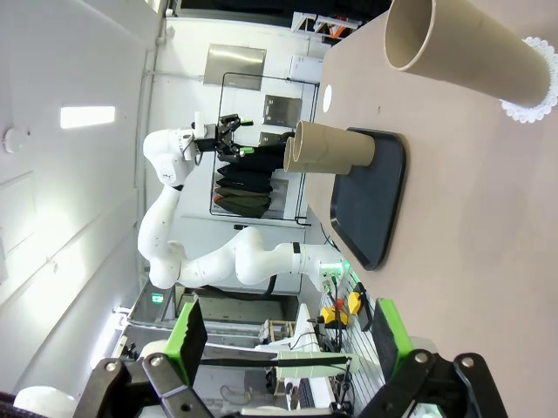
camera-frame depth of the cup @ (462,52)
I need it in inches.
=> approximately 7.3 inches
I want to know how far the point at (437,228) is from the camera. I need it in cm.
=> approximately 40.3 centimetres
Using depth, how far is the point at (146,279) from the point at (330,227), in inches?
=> approximately 171.8 inches
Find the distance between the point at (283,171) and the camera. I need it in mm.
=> approximately 4491 millimetres
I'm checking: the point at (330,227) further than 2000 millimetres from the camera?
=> nope
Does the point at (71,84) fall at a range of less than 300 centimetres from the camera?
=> yep
